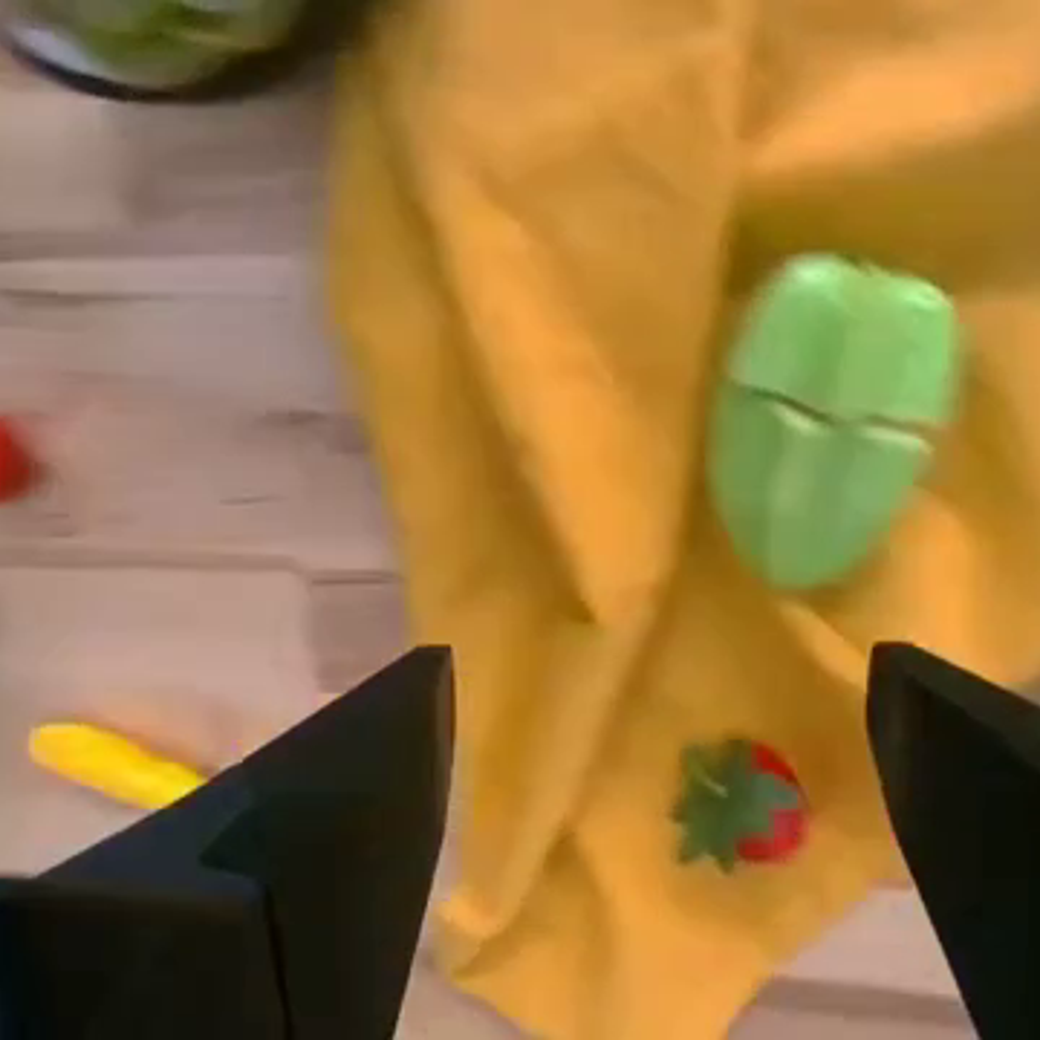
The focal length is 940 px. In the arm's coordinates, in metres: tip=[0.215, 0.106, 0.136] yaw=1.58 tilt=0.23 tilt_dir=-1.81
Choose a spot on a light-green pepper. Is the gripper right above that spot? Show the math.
Light-green pepper: at (833, 377)
Spot straight below the gripper: (741, 445)
Offset right in the image ≈ 0.020 m
Offset up in the image ≈ 0.018 m
Image right, in the arm's axes = (cos(yaw), sin(yaw)) = (cos(1.58), sin(1.58)) = (-0.009, 1.000)
Image up, in the arm's axes = (-sin(yaw), cos(yaw)) = (-1.000, -0.009)
Move = offset right × image right + offset up × image up = 0.020 × (-0.009, 1.000) + 0.018 × (-1.000, -0.009) = (-0.018, 0.020) m
New position = tip + move = (0.215, 0.106) + (-0.018, 0.020) = (0.197, 0.126) m
Distance to move = √((-0.018)² + 0.020²) = 0.027 m
Lined up (within 0.02 m)? 0.027 ≥ 0.02, so no
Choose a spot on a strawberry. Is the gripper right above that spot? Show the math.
Strawberry: at (741, 804)
Spot straight below the gripper: (741, 445)
Offset right in the image ≈ 0.005 m
Offset up in the image ≈ -0.098 m
Image right, in the arm's axes = (cos(yaw), sin(yaw)) = (cos(1.58), sin(1.58)) = (-0.009, 1.000)
Image up, in the arm's axes = (-sin(yaw), cos(yaw)) = (-1.000, -0.009)
Move = offset right × image right + offset up × image up = 0.005 × (-0.009, 1.000) + (-0.098) × (-1.000, -0.009) = (0.098, 0.006) m
New position = tip + move = (0.215, 0.106) + (0.098, 0.006) = (0.313, 0.112) m
Distance to move = √(0.098² + 0.006²) = 0.098 m
Lined up (within 0.02 m)? 0.098 ≥ 0.02, so no
